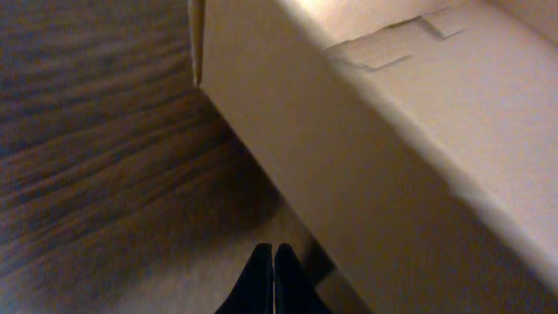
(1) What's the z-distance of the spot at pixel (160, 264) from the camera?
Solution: 9.2 cm.
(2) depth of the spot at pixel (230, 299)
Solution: 6.1 cm.
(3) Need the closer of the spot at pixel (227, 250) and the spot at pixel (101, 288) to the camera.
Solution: The spot at pixel (101, 288).
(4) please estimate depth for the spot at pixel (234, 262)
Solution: 10.6 cm.
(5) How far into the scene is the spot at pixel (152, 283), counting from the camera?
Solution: 9.0 cm.
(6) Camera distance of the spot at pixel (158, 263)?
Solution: 9.1 cm.
